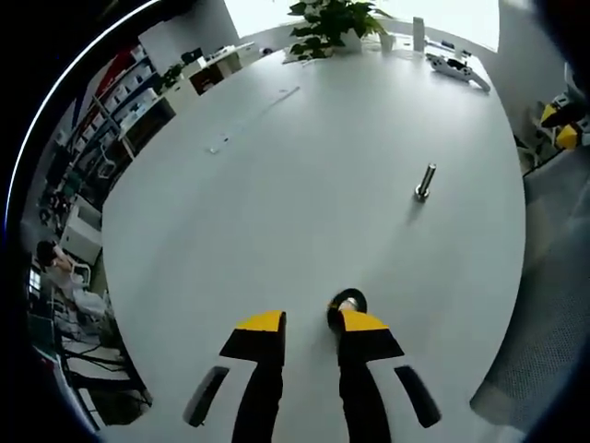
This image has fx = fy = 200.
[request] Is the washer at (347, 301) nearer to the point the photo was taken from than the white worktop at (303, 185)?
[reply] yes
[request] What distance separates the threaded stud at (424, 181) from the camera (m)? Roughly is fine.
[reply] It's about 0.19 m away.
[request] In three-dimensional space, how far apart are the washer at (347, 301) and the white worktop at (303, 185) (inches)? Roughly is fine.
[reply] Best guess: 6 in.
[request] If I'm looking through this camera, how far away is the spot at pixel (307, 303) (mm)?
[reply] The spot at pixel (307, 303) sits about 197 mm away.
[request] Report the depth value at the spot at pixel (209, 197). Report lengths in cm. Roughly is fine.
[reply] Its depth is about 30 cm.
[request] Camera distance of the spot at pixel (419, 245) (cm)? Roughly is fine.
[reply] Looks like 20 cm.
